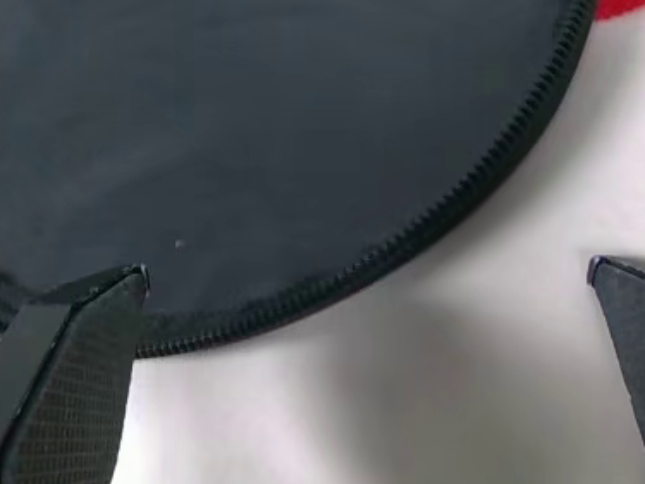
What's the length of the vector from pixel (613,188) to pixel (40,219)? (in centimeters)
11.7 cm
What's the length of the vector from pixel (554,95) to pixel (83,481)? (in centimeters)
9.5 cm
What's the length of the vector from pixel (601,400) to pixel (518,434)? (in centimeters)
1.3 cm
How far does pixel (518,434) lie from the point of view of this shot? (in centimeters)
10.5 cm
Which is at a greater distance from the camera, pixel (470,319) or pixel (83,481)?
pixel (470,319)
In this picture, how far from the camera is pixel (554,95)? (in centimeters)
11.8 cm
